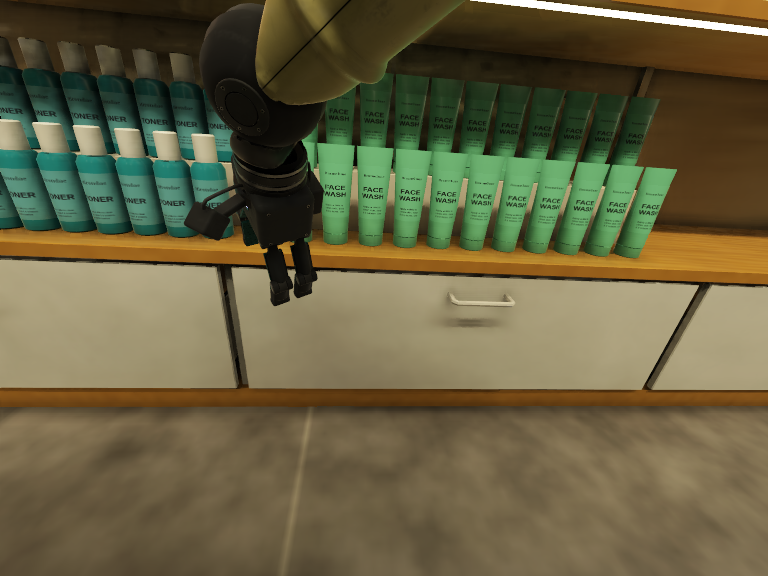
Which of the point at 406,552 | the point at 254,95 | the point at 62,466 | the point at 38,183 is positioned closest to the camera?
the point at 254,95

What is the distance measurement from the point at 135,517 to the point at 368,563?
1.208 feet

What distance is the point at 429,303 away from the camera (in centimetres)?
61.4

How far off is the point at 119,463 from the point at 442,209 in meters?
0.738

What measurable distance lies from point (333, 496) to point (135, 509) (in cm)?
31.1

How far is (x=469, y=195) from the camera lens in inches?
23.25

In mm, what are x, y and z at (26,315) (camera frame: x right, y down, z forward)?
(-628, 48, 568)

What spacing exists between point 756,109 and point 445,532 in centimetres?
127.5

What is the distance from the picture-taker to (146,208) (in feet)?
1.808

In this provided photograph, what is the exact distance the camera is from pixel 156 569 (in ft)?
1.470

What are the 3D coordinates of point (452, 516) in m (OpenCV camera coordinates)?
(0.114, 0.380, 0.538)

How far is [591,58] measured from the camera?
74.6 cm

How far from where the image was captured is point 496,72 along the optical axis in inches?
30.41

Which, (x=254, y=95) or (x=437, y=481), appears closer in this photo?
(x=254, y=95)

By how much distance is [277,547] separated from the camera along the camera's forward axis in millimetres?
481

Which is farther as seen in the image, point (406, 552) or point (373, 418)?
point (373, 418)

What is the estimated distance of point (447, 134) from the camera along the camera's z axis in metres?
0.624

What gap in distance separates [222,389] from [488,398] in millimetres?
590

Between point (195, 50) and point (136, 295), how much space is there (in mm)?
558

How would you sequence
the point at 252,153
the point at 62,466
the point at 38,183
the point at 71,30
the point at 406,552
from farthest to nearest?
the point at 71,30 > the point at 62,466 > the point at 38,183 > the point at 406,552 > the point at 252,153

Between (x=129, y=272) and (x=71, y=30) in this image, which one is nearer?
(x=129, y=272)

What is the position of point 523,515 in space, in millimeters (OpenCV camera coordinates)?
(236, 385, 547)

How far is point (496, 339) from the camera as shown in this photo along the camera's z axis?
0.664 meters
